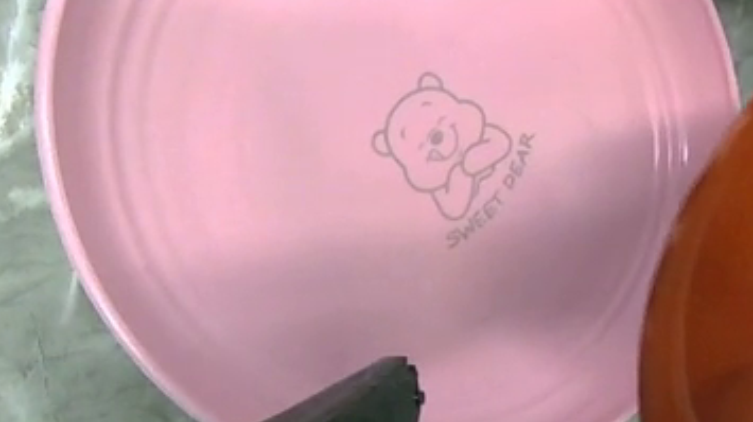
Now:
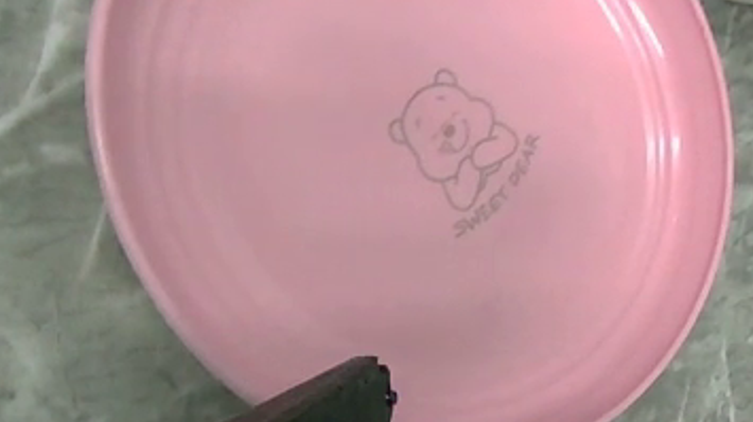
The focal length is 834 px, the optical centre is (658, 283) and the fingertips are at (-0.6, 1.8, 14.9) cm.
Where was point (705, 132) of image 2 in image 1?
[712, 115]
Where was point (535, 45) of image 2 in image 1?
[526, 37]
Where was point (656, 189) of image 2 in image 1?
[663, 181]
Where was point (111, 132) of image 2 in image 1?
[64, 160]
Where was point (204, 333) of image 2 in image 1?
[175, 371]
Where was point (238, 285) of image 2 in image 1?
[221, 314]
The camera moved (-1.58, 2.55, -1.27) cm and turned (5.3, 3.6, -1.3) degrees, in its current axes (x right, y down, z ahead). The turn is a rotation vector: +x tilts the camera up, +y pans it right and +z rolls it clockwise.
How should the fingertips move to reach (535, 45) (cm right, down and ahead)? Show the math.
In image 1: (526, 37)
Lens distortion: small
With the camera's turn undone = (526, 37) rotated by (-5.3, -3.6, 1.3) degrees = (480, 113)
Disparity in y = 113 - 45 = 68 px
Pixels from centre = 113 - 283 = -170 px
Depth = (focal length * move down - pixels from centre * move ahead) / disparity = (834 * 2.55 - (-170) * (-1.27)) / 68 = (2126.7 - 215.9) / 68 = 1910.8 / 68 = 28.1 cm
Right of the camera = (x - centre x) * depth / focal length = (535 - 658) * 28.1 / 834 = -4.1 cm
Down from the camera = (y - centre y) * depth / focal length = (45 - 283) * 28.1 / 834 = -8.0 cm
From the fingertips = (right, down, depth) - fingertips = (-4.1, -8.0, 28.1) - (-0.6, 1.8, 14.9) = (-3.5, -9.8, 13.2) cm
If I closed now, would that point be between the fingertips? no
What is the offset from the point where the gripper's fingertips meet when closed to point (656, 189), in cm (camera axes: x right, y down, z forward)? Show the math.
In image 1: (663, 181)
Lens distortion: small
With the camera's turn undone = (663, 181) rotated by (-5.3, -3.6, 1.3) degrees = (612, 258)
Disparity in y = 258 - 189 = 69 px
Pixels from centre = 258 - 283 = -25 px
Depth = (focal length * move down - pixels from centre * move ahead) / disparity = (834 * 2.55 - (-25) * (-1.27)) / 69 = (2126.7 - 31.75) / 69 = 2094.95 / 69 = 30.4 cm
Right of the camera = (x - centre x) * depth / focal length = (656 - 658) * 30.4 / 834 = -0.1 cm
Down from the camera = (y - centre y) * depth / focal length = (189 - 283) * 30.4 / 834 = -3.4 cm
From the fingertips = (right, down, depth) - fingertips = (-0.1, -3.4, 30.4) - (-0.6, 1.8, 14.9) = (0.5, -5.2, 15.5) cm
If I closed now, would that point be between the fingertips? no
